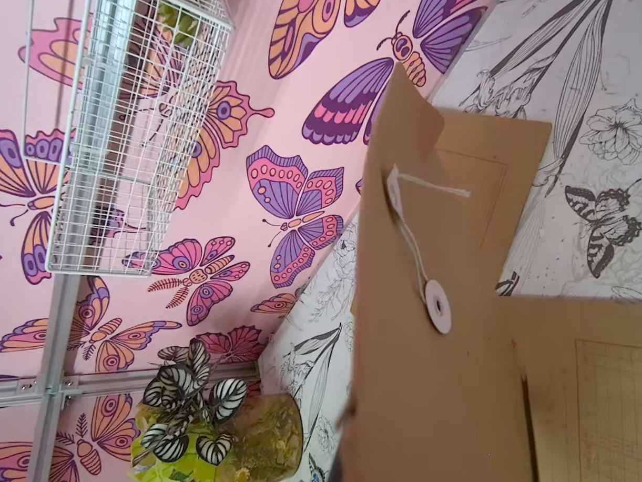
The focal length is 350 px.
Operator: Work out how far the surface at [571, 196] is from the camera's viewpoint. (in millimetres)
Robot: 336 millimetres
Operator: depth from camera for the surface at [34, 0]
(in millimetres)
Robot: 376 millimetres
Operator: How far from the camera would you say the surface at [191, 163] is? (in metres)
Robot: 0.535 metres
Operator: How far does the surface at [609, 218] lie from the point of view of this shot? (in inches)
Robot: 12.0 inches
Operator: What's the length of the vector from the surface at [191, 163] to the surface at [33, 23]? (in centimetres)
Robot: 20.4 centimetres
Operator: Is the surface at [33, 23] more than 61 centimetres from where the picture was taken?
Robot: Nope
